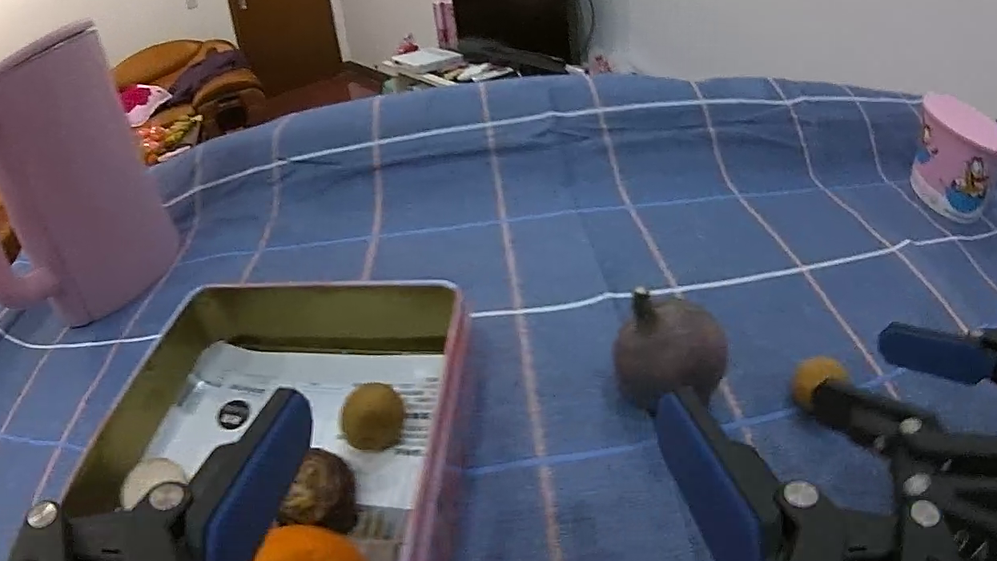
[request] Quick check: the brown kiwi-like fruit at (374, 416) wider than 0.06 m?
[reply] no
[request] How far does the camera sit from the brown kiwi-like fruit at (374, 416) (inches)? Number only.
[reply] 7.5
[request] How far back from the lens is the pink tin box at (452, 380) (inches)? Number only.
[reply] 6.9
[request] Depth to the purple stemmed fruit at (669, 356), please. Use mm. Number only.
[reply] 174
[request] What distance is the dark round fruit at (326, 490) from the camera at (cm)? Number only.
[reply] 15.7
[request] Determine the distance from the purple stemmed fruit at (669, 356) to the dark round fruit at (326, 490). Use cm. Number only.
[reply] 13.6
